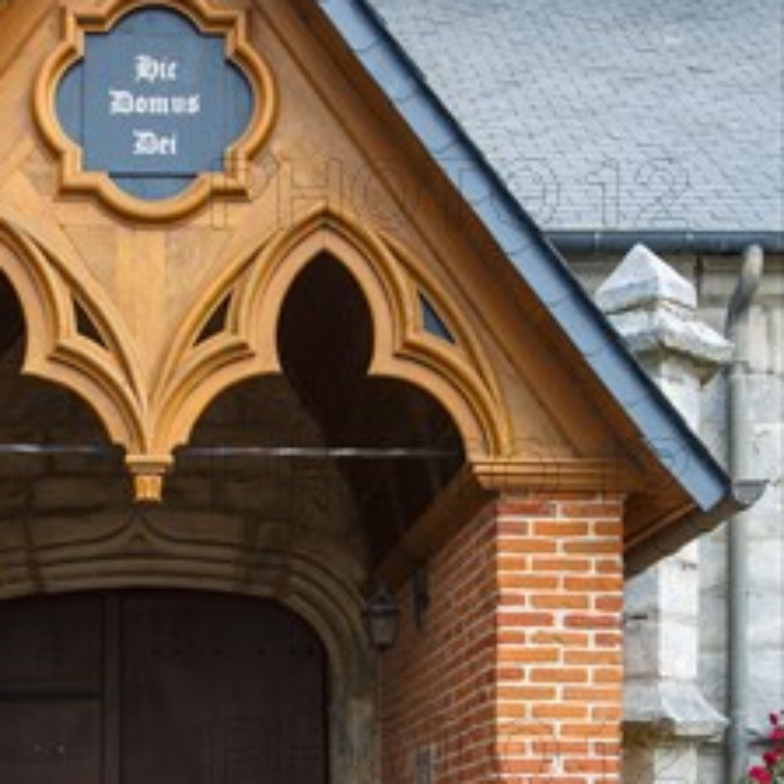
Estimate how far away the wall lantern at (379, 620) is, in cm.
1012.5
